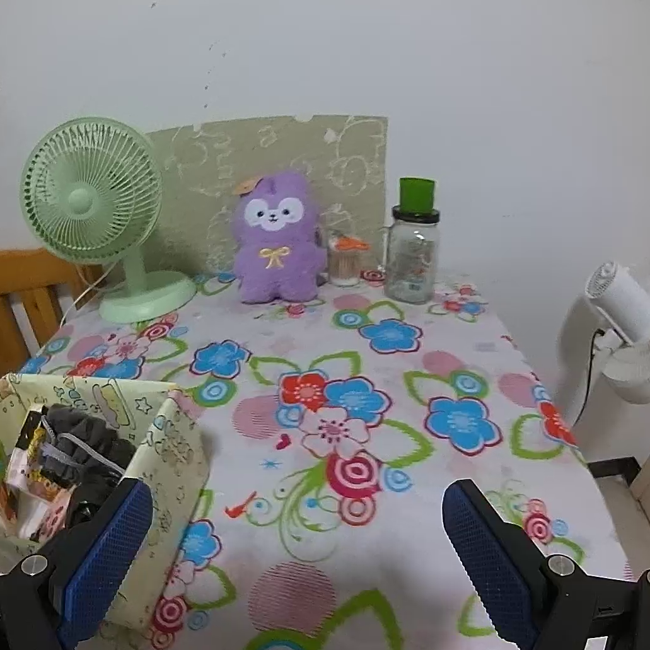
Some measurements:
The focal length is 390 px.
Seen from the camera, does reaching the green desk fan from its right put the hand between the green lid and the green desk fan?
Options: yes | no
yes
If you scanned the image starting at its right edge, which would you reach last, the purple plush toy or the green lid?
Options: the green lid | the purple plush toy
the purple plush toy
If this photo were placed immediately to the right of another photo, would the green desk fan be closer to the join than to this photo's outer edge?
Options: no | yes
yes
